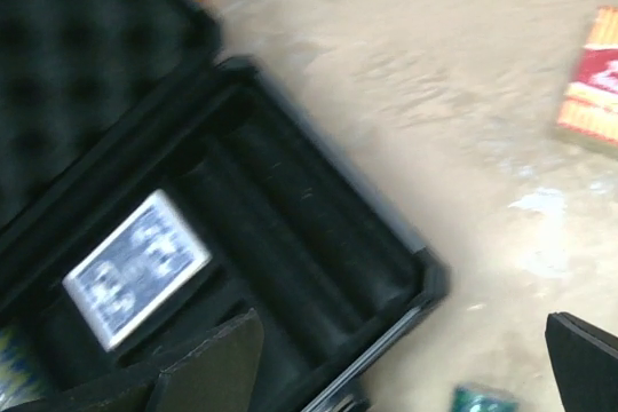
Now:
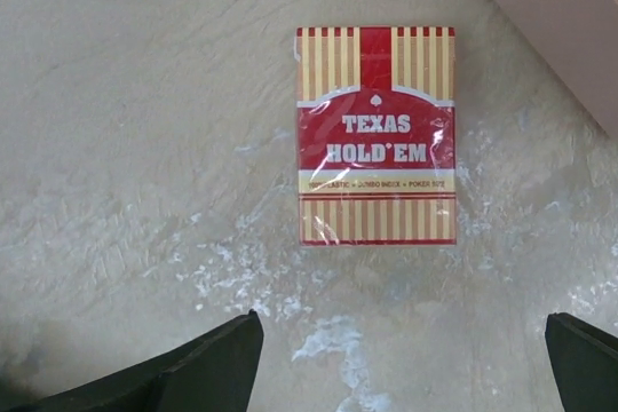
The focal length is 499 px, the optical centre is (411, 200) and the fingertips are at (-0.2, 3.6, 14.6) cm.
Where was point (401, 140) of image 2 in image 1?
out of view
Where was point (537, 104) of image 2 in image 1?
out of view
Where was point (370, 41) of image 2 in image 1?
out of view
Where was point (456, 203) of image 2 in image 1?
out of view
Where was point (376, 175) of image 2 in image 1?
out of view
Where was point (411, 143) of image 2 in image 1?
out of view
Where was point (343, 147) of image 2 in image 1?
[606, 77]
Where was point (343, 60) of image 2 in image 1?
out of view
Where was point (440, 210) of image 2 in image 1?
out of view
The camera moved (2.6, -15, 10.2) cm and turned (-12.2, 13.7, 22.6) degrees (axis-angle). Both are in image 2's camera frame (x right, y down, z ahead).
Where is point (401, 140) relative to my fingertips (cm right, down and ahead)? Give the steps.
Match in image 1: out of view, so can't triangulate
Depth by eye: about 20.4 cm
Right of the camera = (x - centre x) * depth / focal length = (401 - 411) * 20.4 / 499 = -0.4 cm
Down from the camera = (y - centre y) * depth / focal length = (140 - 200) * 20.4 / 499 = -2.5 cm
From the fingertips = (right, down, depth) - fingertips = (-0.4, -2.5, 20.4) - (-0.2, 3.6, 14.6) = (-0.2, -6.1, 5.8) cm
Would the fingertips close on that exact spot? no
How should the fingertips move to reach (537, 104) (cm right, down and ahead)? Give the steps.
Match in image 1: out of view, so can't triangulate
Depth by eye: about 22.6 cm
Right of the camera = (x - centre x) * depth / focal length = (537 - 411) * 22.6 / 499 = 5.7 cm
Down from the camera = (y - centre y) * depth / focal length = (104 - 200) * 22.6 / 499 = -4.3 cm
From the fingertips = (right, down, depth) - fingertips = (5.7, -4.3, 22.6) - (-0.2, 3.6, 14.6) = (5.9, -7.9, 8.0) cm
Would the fingertips close on that exact spot? no
